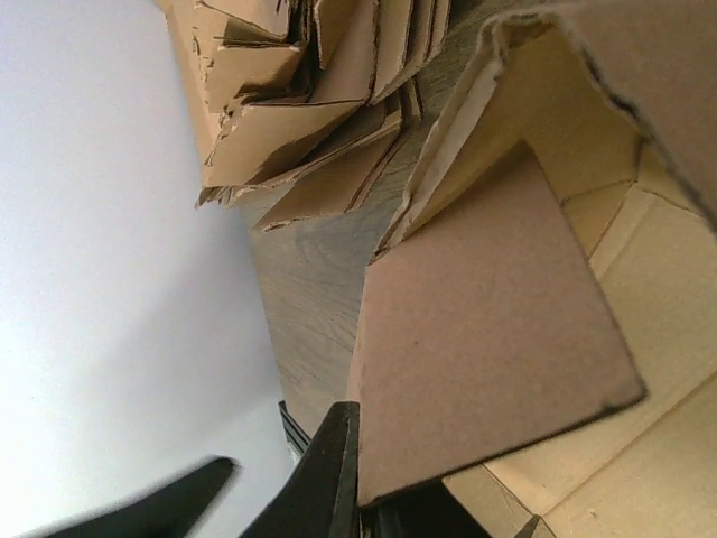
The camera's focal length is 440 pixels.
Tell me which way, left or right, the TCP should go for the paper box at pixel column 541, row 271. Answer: Right
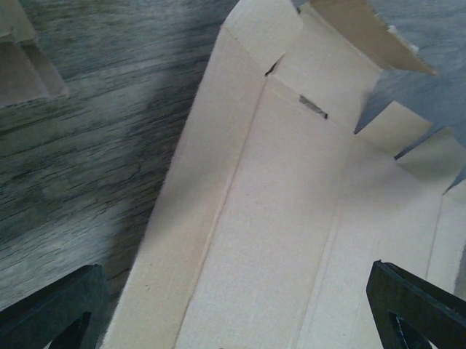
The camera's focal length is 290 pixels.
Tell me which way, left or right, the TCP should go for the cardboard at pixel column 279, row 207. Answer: Right
